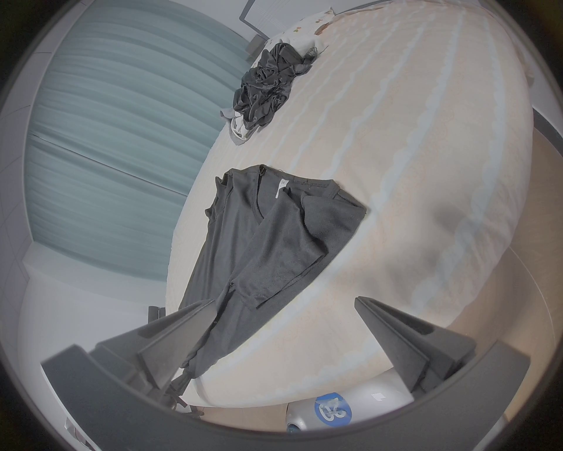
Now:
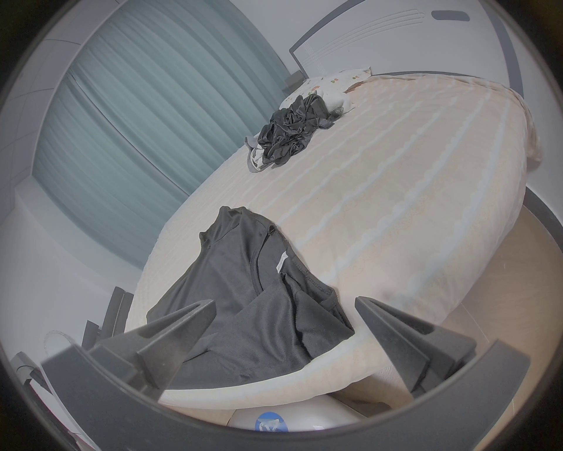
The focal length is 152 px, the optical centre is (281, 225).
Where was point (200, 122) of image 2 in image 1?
[173, 120]
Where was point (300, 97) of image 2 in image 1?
[265, 51]
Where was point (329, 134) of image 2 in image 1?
[310, 76]
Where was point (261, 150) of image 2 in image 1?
[240, 116]
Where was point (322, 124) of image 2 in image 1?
[299, 70]
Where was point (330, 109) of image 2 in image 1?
[302, 53]
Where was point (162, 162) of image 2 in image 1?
[151, 173]
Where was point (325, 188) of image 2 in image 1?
[325, 125]
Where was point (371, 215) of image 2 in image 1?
[395, 135]
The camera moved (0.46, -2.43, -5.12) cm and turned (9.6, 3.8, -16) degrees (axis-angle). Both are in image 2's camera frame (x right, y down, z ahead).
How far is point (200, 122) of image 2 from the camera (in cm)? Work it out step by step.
In image 1: (173, 120)
Lens distortion: too large to triangulate
Depth by eye ≈ 121.3 cm
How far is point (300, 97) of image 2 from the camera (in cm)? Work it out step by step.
In image 1: (265, 51)
Lens distortion: too large to triangulate
Depth by eye ≈ 45.3 cm
